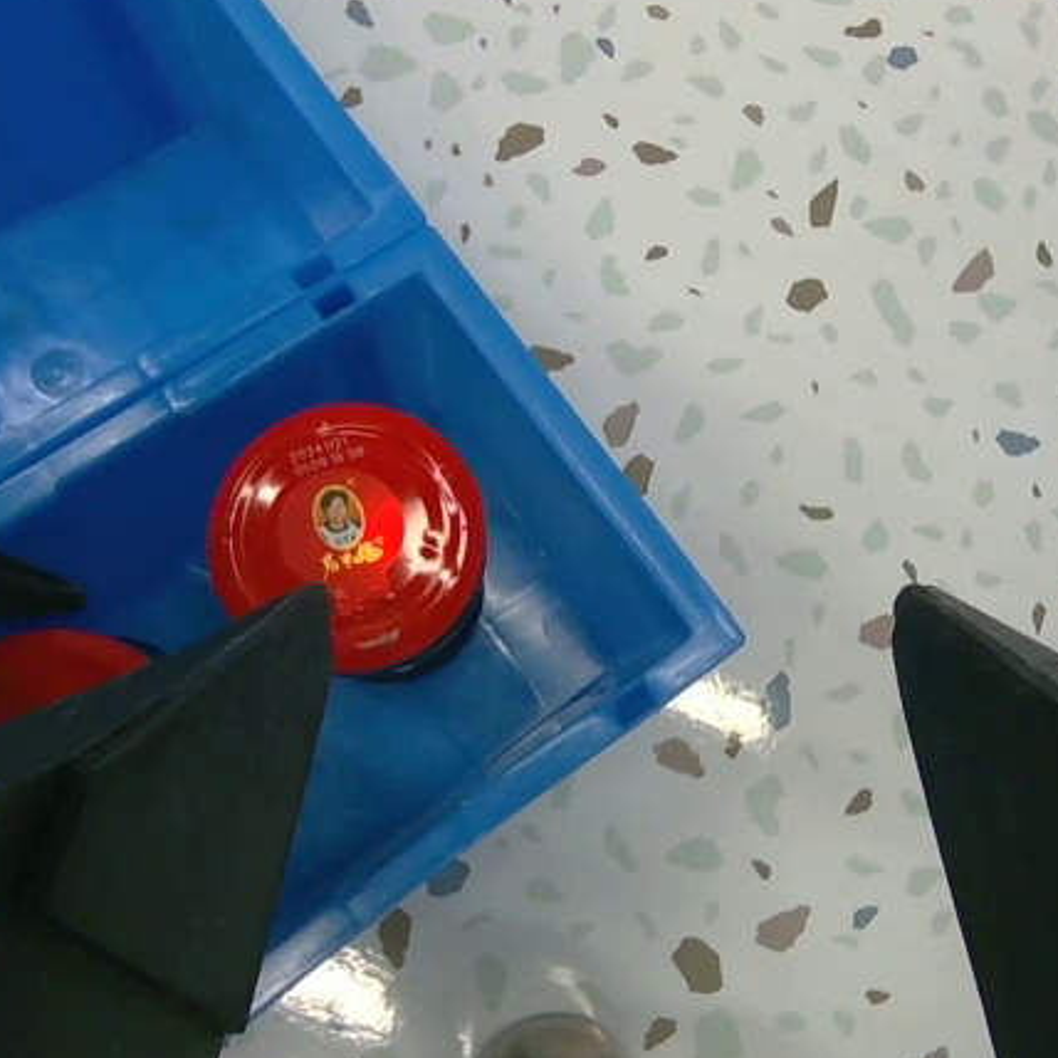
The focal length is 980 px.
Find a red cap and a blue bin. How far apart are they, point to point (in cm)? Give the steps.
Red cap: at (349, 500), depth ≈ 23.3 cm
Blue bin: at (110, 243), depth ≈ 38.0 cm
Difference in the image plane ≈ 16.9 cm
Depth difference = 38.0 − 23.3 = 14.7 cm
Distance = √(difference in the image plane² + depth difference²) = √(16.9² + 14.7²) = 22.4 cm
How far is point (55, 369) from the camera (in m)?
0.366
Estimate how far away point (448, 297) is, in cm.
27.8
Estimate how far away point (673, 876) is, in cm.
35.7
